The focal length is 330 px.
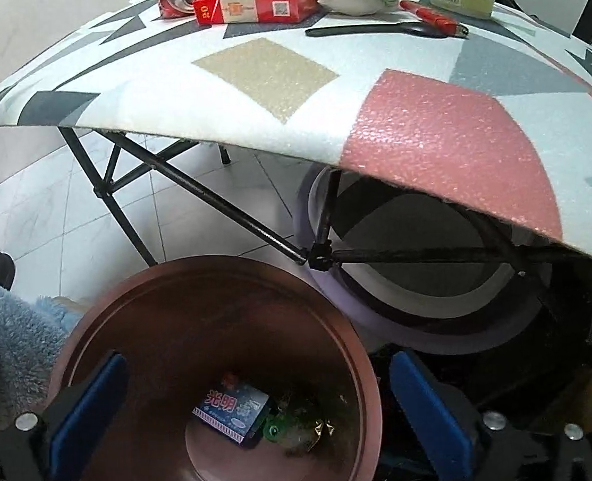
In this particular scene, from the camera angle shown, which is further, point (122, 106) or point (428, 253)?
point (428, 253)

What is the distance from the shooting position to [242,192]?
0.804 m

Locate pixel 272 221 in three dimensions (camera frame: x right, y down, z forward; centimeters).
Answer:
(-5.2, -4.4, 73.9)

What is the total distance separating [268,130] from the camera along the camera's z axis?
0.121 metres

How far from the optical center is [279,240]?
36.0 centimetres

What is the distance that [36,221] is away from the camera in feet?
2.664

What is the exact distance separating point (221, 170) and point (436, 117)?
804mm

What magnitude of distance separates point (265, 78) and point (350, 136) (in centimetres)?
5.5

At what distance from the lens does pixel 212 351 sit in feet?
1.224

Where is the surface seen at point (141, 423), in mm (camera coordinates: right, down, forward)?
(-184, 222, 319)

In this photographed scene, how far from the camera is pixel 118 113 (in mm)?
146

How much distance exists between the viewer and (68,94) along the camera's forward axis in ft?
0.566

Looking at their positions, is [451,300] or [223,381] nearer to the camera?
[451,300]

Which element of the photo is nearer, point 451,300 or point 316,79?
point 316,79

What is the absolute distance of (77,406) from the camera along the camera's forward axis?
64mm

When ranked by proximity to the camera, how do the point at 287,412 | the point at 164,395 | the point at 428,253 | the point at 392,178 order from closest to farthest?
1. the point at 392,178
2. the point at 428,253
3. the point at 164,395
4. the point at 287,412

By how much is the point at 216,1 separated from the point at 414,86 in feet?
0.571

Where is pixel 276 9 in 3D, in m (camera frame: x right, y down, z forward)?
(-0.009, -0.166, 0.191)

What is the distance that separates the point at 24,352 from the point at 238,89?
1.000ft

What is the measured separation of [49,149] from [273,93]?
1.421 metres

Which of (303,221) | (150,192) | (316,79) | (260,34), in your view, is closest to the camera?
(316,79)

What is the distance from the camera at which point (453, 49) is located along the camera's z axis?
16.2cm

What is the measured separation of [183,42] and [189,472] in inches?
19.71
